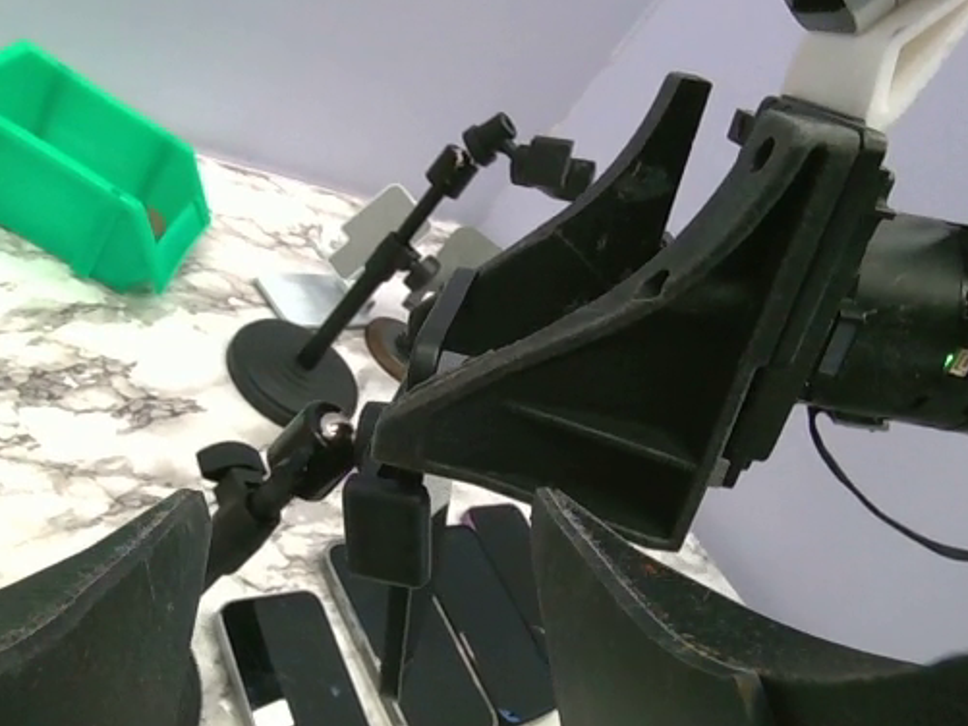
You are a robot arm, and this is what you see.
Horizontal move in the image needed to bring the dark phone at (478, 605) to the green bin at (39, 151): left.
In this shot, the vertical image direction of the green bin at (39, 151) with respect to the dark phone is up.
